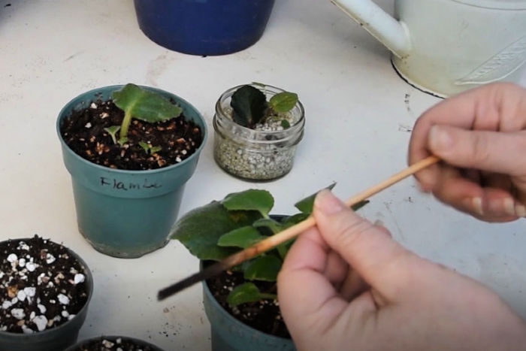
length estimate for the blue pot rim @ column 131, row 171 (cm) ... 11
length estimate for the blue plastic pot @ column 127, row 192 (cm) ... 12
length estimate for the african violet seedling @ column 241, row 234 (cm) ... 13
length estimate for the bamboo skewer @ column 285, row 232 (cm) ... 18
